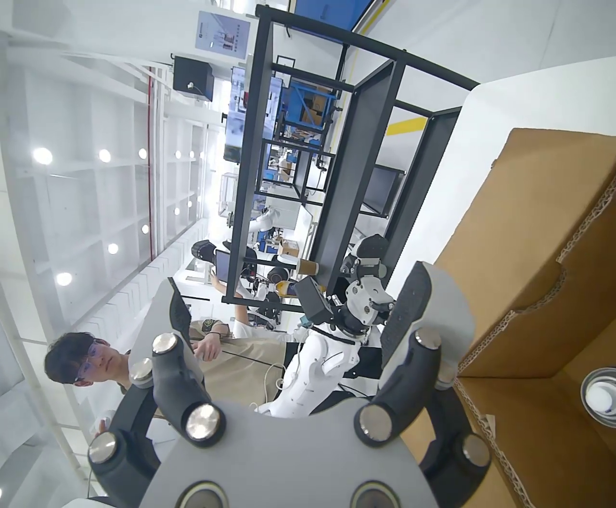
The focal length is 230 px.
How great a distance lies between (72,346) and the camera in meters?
0.801

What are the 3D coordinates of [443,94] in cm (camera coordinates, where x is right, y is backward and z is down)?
(93.9, -142.6, -109.9)

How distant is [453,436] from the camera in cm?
7.0

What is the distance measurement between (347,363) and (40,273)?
4.351m

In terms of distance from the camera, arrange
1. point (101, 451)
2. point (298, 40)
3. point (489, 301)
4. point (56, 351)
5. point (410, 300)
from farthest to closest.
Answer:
1. point (298, 40)
2. point (56, 351)
3. point (489, 301)
4. point (410, 300)
5. point (101, 451)

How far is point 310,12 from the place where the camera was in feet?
10.052

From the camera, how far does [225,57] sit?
351.0cm

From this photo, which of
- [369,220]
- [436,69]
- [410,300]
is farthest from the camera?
[369,220]

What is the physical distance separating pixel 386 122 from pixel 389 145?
164.4 centimetres

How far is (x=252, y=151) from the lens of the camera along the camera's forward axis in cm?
64.6

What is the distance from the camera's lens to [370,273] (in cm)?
38.1

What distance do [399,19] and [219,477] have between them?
3357 millimetres

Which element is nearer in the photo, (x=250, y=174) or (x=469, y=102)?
(x=469, y=102)

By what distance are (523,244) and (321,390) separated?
16.36 inches

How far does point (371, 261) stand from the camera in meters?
0.377

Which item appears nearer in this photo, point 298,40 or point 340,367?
point 340,367

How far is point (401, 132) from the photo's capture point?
185.7 cm

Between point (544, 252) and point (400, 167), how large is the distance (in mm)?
1883

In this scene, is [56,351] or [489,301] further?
[56,351]

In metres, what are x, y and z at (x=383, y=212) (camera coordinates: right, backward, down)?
(0.663, -1.864, -0.377)

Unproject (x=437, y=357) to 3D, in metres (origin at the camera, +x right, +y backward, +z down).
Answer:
(0.041, -0.069, 0.029)

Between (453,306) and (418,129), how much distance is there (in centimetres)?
202.5

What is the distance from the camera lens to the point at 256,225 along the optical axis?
1.798 m
